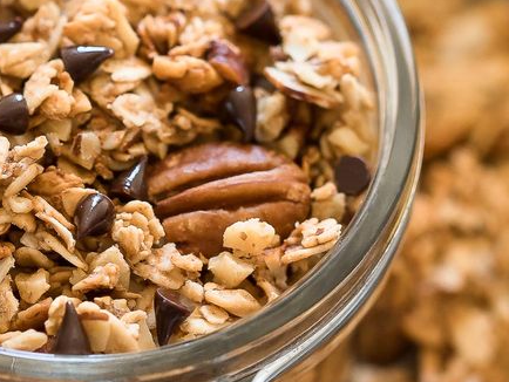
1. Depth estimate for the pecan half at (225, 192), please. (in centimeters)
30.4
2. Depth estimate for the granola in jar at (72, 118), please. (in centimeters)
30.7
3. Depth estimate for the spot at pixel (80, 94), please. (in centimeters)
30.8
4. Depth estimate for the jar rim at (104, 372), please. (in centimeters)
28.3
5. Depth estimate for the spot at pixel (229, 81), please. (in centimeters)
31.2
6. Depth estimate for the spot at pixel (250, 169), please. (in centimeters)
30.7
